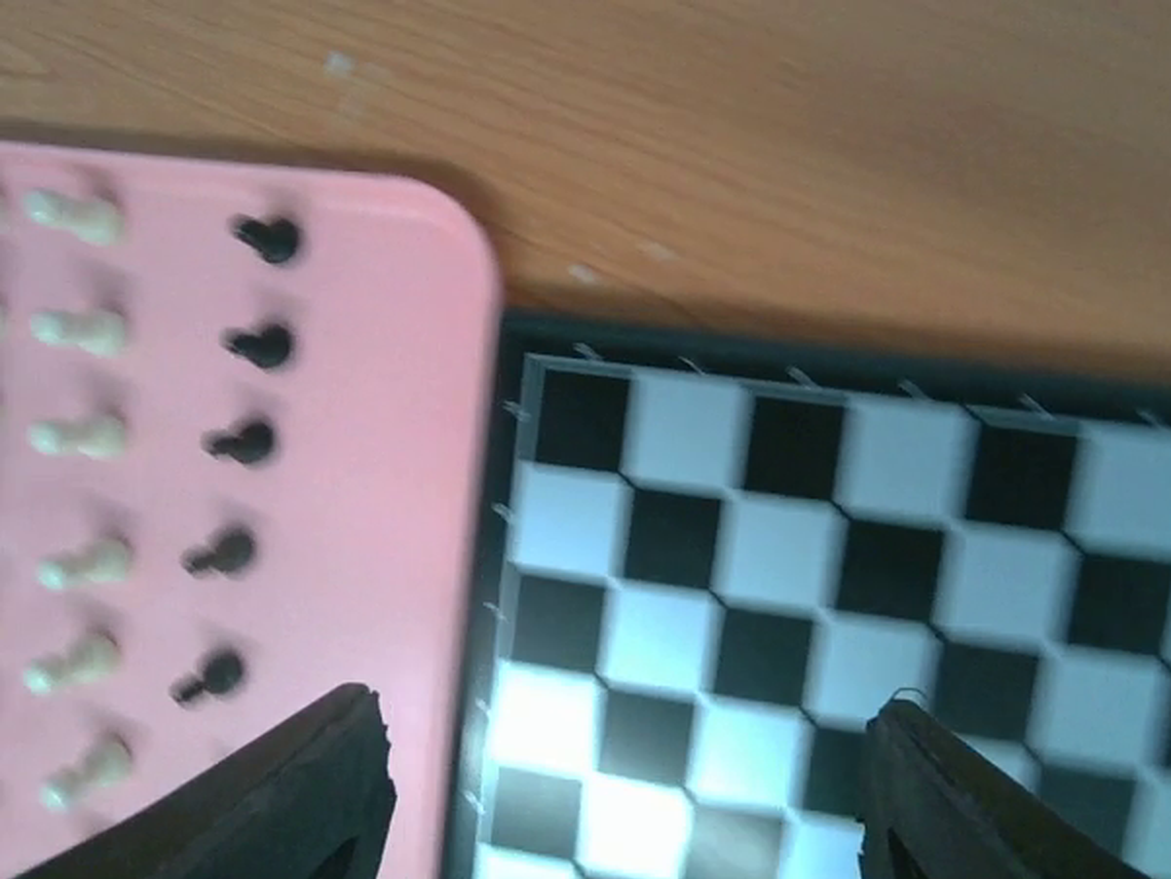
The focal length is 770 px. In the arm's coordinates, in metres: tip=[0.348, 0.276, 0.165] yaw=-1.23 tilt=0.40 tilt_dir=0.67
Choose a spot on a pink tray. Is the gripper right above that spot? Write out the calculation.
Pink tray: at (361, 507)
Where the gripper would land: (697, 548)
Error right in the image: about -0.114 m
Error up in the image: about 0.008 m
Image right, in the arm's axes = (cos(yaw), sin(yaw)) = (cos(-1.23), sin(-1.23)) = (0.334, -0.942)
Image up, in the arm's axes = (-sin(yaw), cos(yaw)) = (0.942, 0.334)
Move = error right * image right + error up * image up = -0.114 * (0.334, -0.942) + 0.008 * (0.942, 0.334) = (-0.031, 0.110) m
New position = tip + move = (0.348, 0.276) + (-0.031, 0.110) = (0.317, 0.386) m
Length of the move = sqrt((-0.031)^2 + 0.110^2) = 0.114 m
Lined up (within 0.02 m)? 0.114 >= 0.02, so no
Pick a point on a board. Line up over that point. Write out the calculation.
Board: at (747, 540)
Where the gripper would land: (697, 548)
Error right in the image: about 0.014 m
Error up in the image: about 0.004 m
Image right, in the arm's axes = (cos(yaw), sin(yaw)) = (cos(-1.23), sin(-1.23)) = (0.334, -0.942)
Image up, in the arm's axes = (-sin(yaw), cos(yaw)) = (0.942, 0.334)
Move = error right * image right + error up * image up = 0.014 * (0.334, -0.942) + 0.004 * (0.942, 0.334) = (0.008, -0.012) m
New position = tip + move = (0.348, 0.276) + (0.008, -0.012) = (0.356, 0.264) m
Length of the move = sqrt(0.008^2 + (-0.012)^2) = 0.014 m
Lined up already (within 0.02 m)? 0.014 < 0.02, so yes
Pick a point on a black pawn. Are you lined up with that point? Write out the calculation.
Black pawn: at (275, 238)
Where the gripper would land: (697, 548)
Error right in the image: about -0.136 m
Error up in the image: about 0.095 m
Image right, in the arm's axes = (cos(yaw), sin(yaw)) = (cos(-1.23), sin(-1.23)) = (0.334, -0.942)
Image up, in the arm's axes = (-sin(yaw), cos(yaw)) = (0.942, 0.334)
Move = error right * image right + error up * image up = -0.136 * (0.334, -0.942) + 0.095 * (0.942, 0.334) = (0.044, 0.160) m
New position = tip + move = (0.348, 0.276) + (0.044, 0.160) = (0.392, 0.436) m
Length of the move = sqrt(0.044^2 + 0.160^2) = 0.166 m
Lined up (within 0.02 m)? 0.166 >= 0.02, so no
